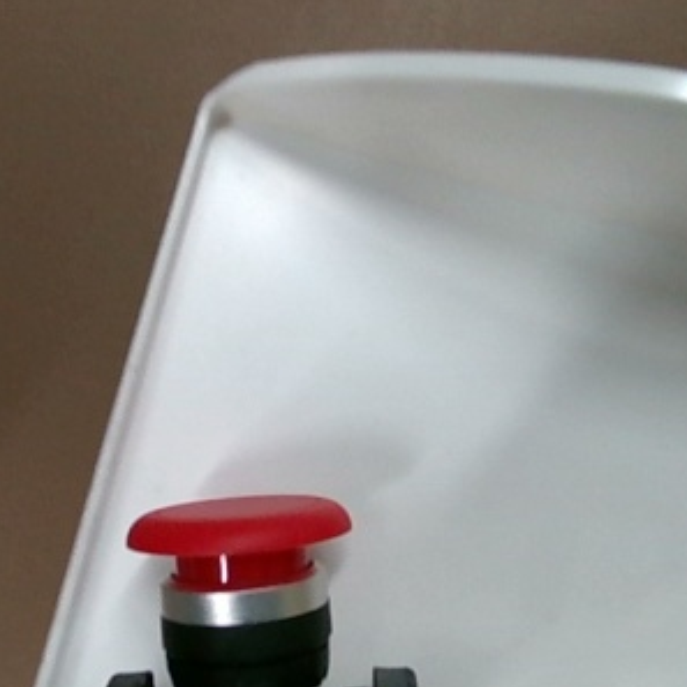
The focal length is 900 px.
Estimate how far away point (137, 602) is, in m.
0.173
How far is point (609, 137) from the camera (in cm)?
14.6
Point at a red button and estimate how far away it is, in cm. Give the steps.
Pixel: (234, 540)
Edge pixels: (133, 548), (331, 537)
Span in the image = √((331 − 133)² + (548 − 537)²) = 198 px
Actual span ≈ 3.3 cm
Distance = focal length × actual span ÷ span in the image = 900 × 3.3 ÷ 198 = 15.0 cm
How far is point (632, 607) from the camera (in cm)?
18.1
